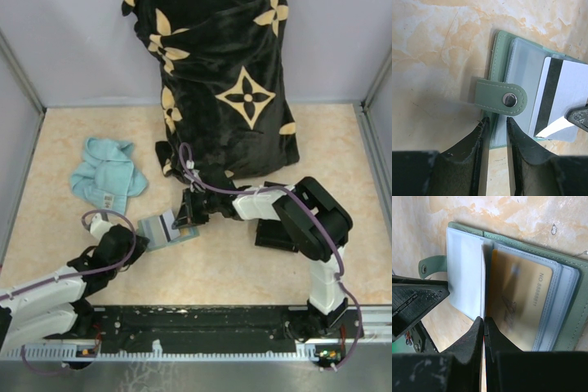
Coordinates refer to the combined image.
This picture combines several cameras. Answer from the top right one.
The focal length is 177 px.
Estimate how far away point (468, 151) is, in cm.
7.8
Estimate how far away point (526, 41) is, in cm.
16.1
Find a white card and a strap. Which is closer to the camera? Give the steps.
White card: pixel (571, 85), depth ≈ 18.3 cm
Strap: pixel (501, 97), depth ≈ 12.0 cm
Comparison: 12.0 < 18.3
Closer: strap
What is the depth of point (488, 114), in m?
0.153
